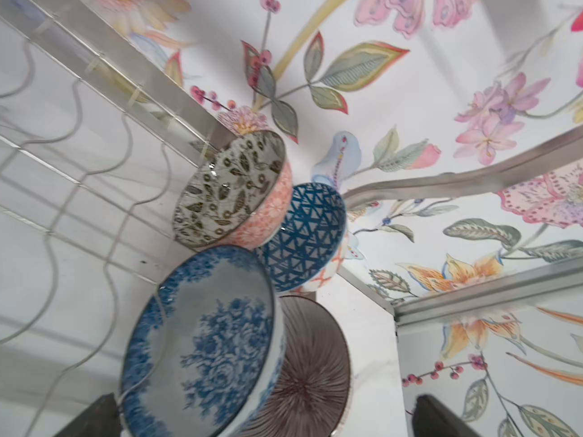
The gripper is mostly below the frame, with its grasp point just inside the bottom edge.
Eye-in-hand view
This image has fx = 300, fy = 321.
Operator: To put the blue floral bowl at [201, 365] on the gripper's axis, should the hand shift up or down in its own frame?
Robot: Down.
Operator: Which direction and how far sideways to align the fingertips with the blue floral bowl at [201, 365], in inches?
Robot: Left: 1.7 in.
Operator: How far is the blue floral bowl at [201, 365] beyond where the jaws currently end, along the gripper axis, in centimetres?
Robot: 9.7 cm.
